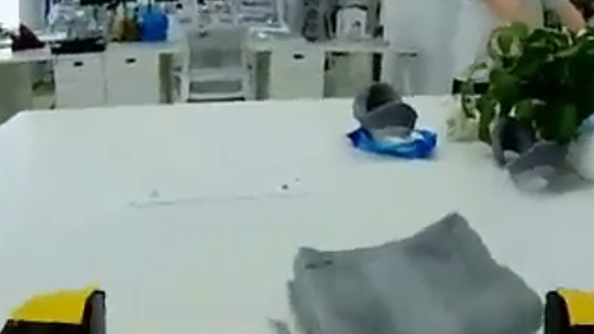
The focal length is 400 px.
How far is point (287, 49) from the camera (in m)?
2.865
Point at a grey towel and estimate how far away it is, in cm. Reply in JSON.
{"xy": [411, 319], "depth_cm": 28.3}
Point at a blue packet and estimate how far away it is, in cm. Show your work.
Pixel: (418, 145)
Edges: (351, 142), (435, 145)
Apparent size = sqrt((435 - 351)**2 + (145 - 142)**2) = 84 px
True size ~ 16.8 cm
Depth = focal length * true size / apparent size = 400 * 16.8 / 84 = 80.0 cm
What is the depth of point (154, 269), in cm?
36.9
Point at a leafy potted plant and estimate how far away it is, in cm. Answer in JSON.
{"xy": [551, 75], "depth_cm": 66.1}
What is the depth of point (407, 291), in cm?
32.0
